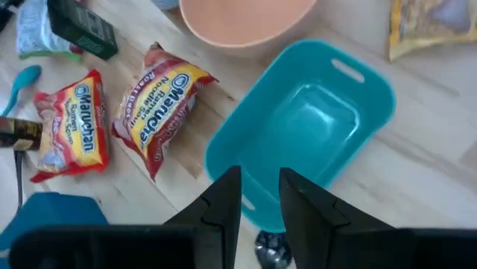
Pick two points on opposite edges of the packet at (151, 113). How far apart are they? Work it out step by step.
Real size ≈ 12.7 cm
Edges: (130, 148), (184, 60)
Size in pixels = √((184 - 130)² + (148 - 60)²) = 103 px
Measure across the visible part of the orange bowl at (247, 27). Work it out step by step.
Real size ≈ 11.1 cm
Edges: (189, 28), (305, 28)
Size in pixels = 305 - 189 = 116 px
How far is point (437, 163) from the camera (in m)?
0.21
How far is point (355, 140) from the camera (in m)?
0.23
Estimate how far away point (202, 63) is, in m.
0.32
